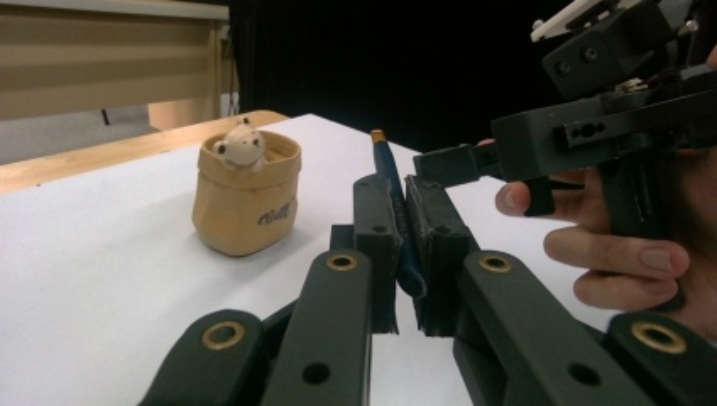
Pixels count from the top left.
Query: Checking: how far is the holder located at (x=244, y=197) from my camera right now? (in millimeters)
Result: 262 mm
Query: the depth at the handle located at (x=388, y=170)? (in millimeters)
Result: 131 mm
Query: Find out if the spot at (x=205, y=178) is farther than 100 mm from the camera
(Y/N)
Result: Y
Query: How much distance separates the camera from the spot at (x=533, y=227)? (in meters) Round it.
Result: 0.41 m
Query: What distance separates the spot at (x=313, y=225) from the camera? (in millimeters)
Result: 343 mm
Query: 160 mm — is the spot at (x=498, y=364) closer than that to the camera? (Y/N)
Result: Y
